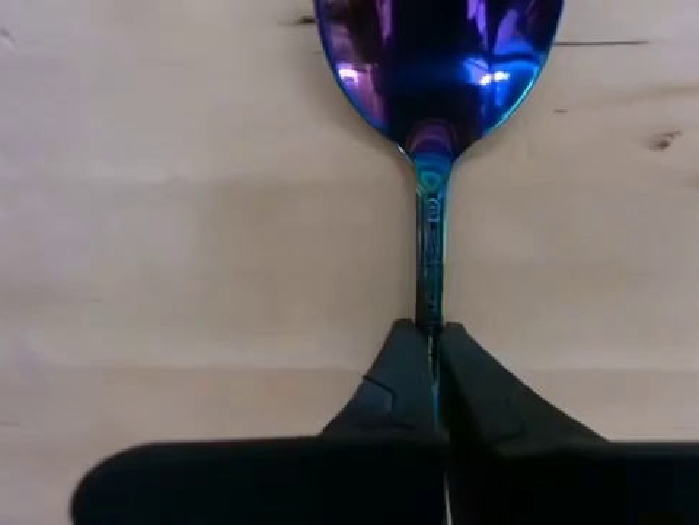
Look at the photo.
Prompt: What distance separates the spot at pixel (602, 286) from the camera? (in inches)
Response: 3.9 inches

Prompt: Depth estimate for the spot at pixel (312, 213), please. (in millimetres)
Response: 100 millimetres

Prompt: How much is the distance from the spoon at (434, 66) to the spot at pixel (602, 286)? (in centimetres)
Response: 5.9 centimetres

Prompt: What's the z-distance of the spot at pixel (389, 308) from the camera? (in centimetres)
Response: 10.5 centimetres

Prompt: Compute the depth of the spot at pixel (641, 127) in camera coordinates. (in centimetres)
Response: 8.9 centimetres

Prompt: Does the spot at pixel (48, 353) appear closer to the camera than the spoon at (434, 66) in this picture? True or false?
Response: false

